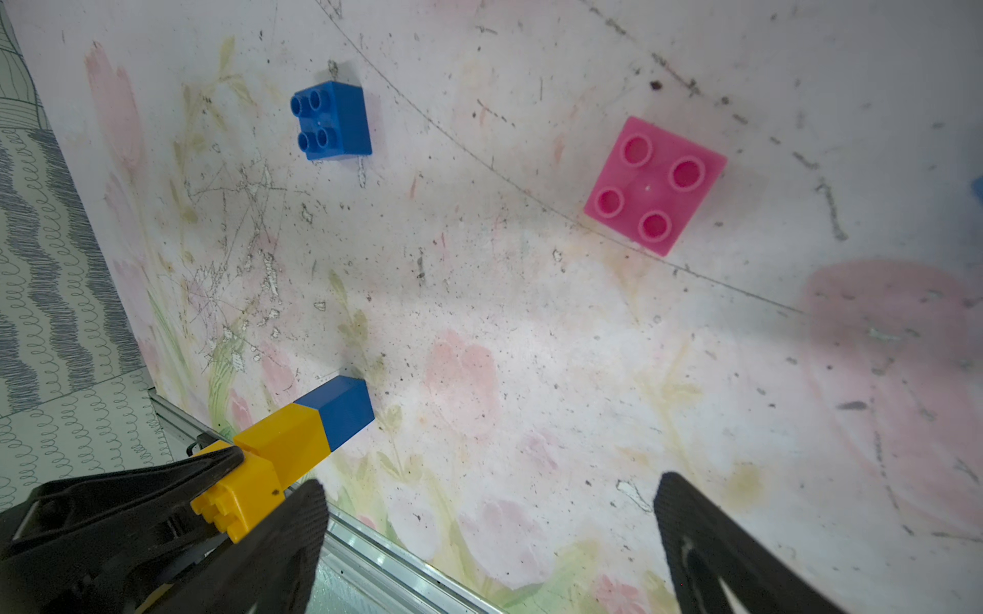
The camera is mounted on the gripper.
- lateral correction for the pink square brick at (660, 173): right
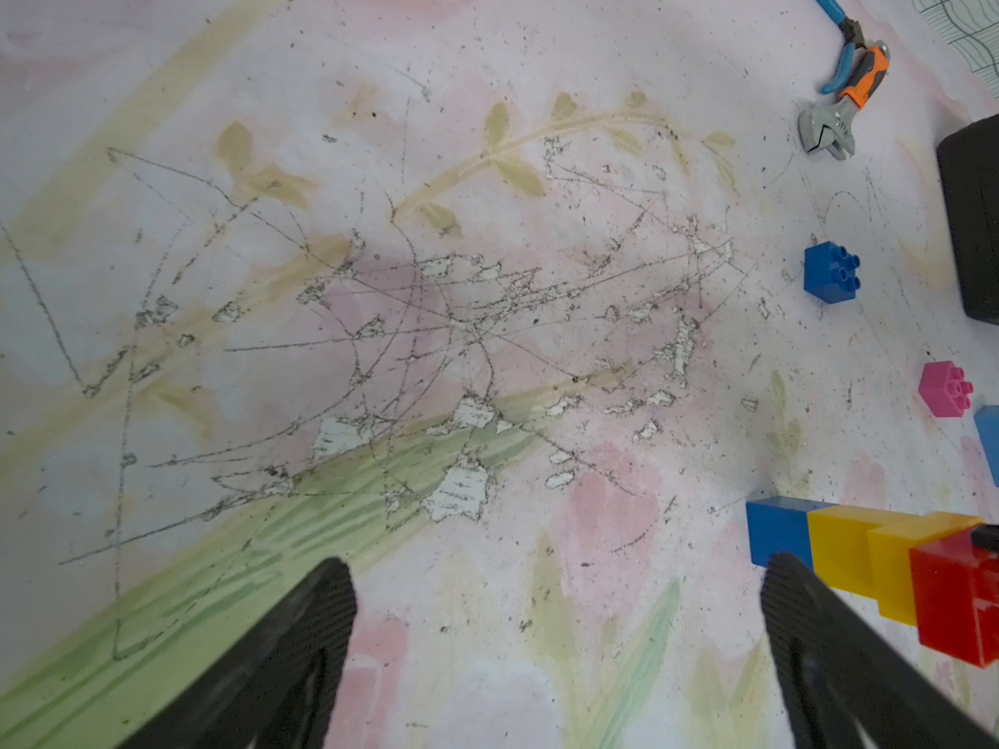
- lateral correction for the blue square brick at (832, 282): right
